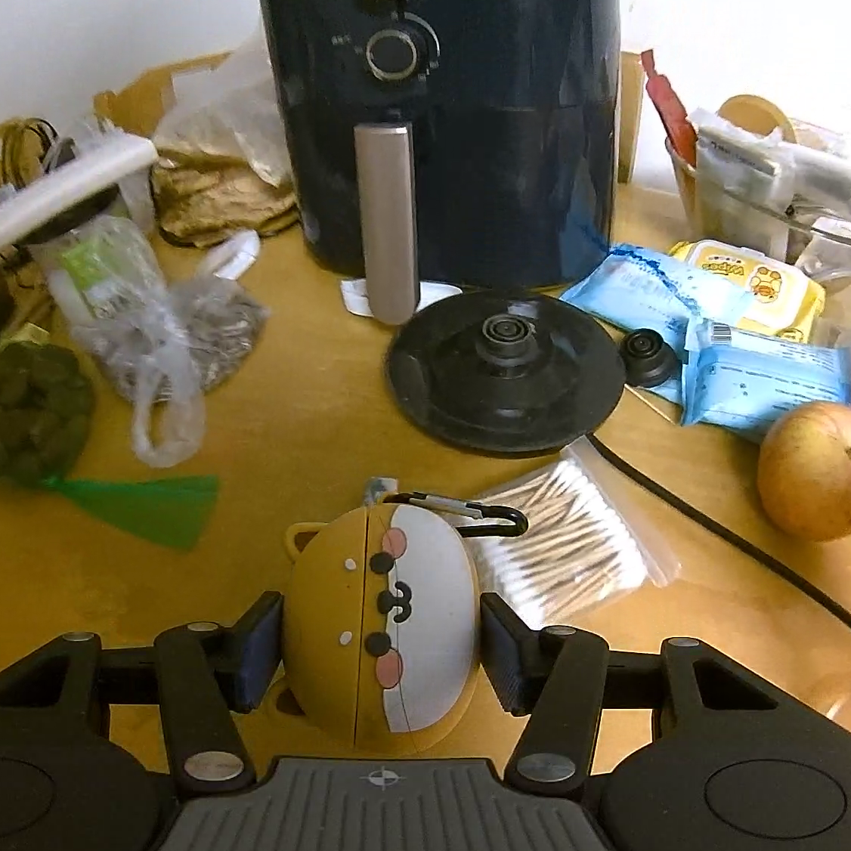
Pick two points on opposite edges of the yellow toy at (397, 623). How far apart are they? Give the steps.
Physical span ≈ 4.3 cm
Opposite edges: (284, 605), (478, 637)
Span in pixels = √((478 - 284)² + (637 - 605)²) = 197 px
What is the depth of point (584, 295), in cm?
35.6
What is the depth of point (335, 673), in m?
0.111
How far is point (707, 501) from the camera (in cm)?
26.3
